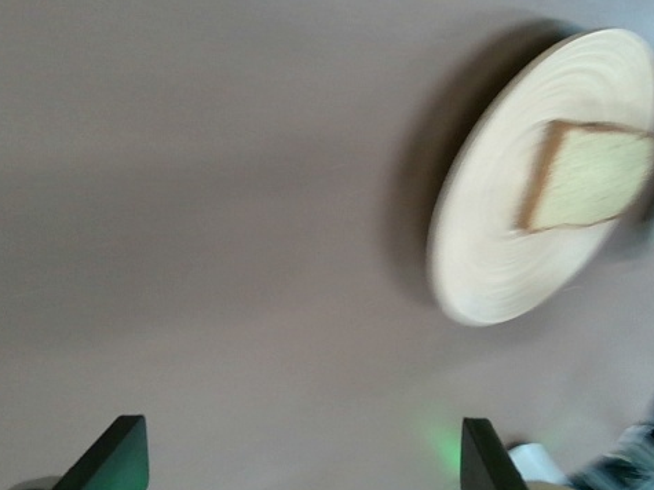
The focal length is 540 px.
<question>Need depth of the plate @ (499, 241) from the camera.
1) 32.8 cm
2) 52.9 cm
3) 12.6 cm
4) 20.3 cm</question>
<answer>2</answer>
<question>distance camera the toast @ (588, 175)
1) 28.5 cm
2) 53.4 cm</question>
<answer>2</answer>
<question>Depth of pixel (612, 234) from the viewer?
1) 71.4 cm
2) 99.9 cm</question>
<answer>1</answer>
